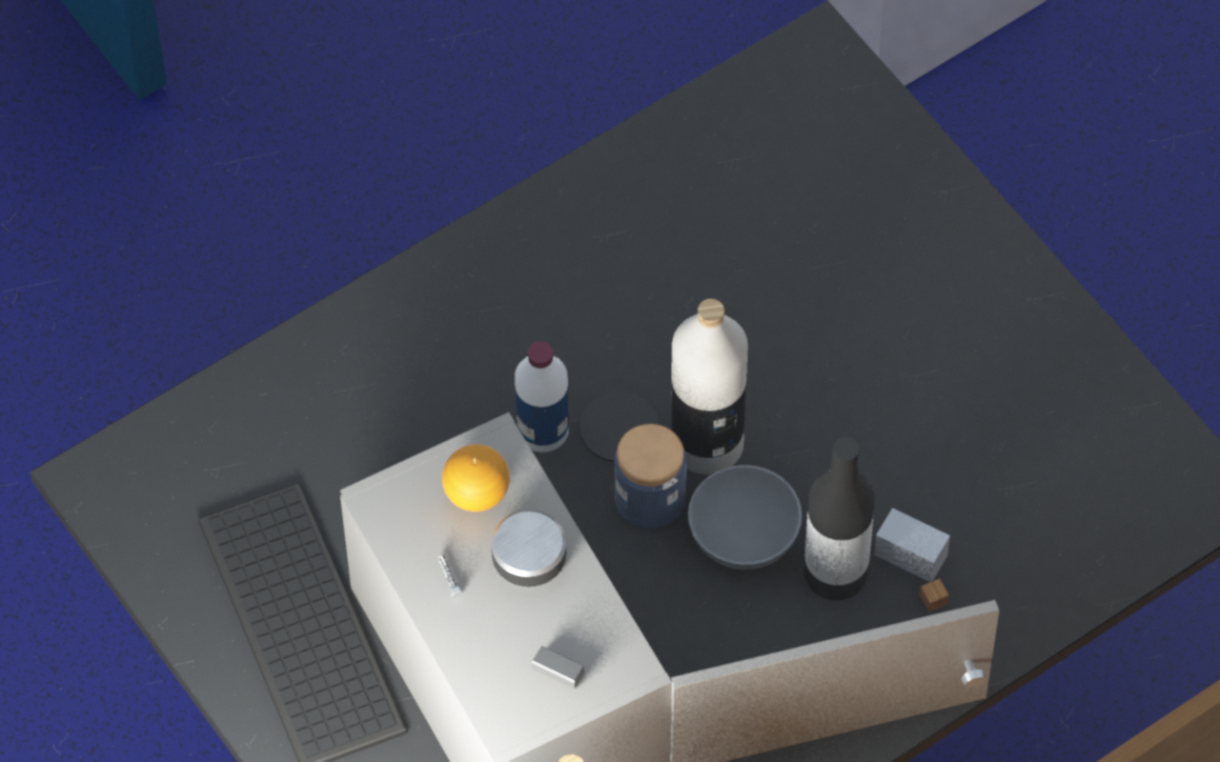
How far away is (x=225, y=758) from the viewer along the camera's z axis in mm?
6137

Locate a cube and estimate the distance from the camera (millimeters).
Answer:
(934, 595), 5326 millimeters

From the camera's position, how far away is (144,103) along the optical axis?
6.68 m

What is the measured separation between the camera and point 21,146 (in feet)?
21.79

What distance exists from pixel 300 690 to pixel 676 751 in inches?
17.85

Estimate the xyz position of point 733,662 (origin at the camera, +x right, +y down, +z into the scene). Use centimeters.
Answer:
(14.6, 33.2, 531.0)

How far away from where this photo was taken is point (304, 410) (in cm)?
548.7

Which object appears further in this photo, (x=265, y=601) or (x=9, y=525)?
(x=9, y=525)

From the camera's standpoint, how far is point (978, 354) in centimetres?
552.2

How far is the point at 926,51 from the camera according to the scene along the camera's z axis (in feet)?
21.80

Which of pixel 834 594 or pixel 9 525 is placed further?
pixel 9 525

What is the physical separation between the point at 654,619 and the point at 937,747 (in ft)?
3.01

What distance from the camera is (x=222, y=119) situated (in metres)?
6.67

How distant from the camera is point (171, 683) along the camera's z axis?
20.325 ft

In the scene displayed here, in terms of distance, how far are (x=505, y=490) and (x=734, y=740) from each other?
400mm

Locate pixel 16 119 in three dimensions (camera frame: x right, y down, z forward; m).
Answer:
(-0.879, -0.388, 6.667)

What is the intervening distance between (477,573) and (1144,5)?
2.06m

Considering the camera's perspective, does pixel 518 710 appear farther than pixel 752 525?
No
